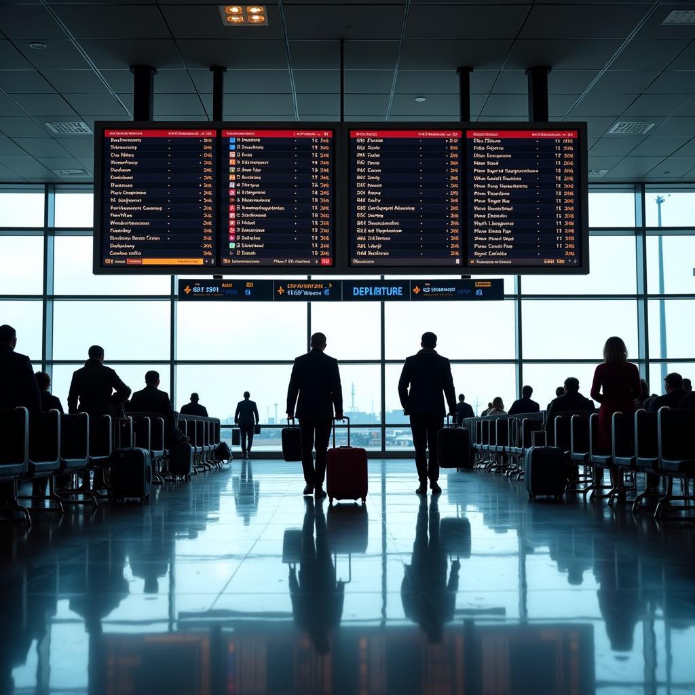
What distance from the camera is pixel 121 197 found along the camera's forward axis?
746cm

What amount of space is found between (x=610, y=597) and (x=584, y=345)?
14139 mm

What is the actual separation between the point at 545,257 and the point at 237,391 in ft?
34.0

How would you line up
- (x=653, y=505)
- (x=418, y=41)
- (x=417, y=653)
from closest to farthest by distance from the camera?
(x=417, y=653) < (x=653, y=505) < (x=418, y=41)

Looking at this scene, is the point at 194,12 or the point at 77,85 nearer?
the point at 194,12

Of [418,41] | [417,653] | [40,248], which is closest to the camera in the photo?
[417,653]

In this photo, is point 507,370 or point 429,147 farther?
point 507,370

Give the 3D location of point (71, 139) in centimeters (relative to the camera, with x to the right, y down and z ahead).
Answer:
(-416, -314, 1205)

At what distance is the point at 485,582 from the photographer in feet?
11.0

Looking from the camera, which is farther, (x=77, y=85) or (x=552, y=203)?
(x=77, y=85)

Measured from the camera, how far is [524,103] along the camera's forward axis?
395 inches

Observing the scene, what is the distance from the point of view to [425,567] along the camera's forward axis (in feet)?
12.1

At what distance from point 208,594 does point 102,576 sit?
707 millimetres

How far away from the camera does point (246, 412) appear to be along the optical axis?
16.3 m

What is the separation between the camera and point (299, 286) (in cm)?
1110

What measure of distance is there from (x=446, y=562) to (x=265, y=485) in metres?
5.73

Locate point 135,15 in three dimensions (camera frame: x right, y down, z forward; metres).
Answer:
(-1.95, -3.05, 7.36)

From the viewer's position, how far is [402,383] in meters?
8.00

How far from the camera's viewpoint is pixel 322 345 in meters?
7.68

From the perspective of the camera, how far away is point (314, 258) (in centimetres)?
743

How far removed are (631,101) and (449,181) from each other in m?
4.02

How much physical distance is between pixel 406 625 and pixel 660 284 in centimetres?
1526

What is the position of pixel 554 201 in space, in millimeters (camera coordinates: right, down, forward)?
(1971, -1395, 7617)
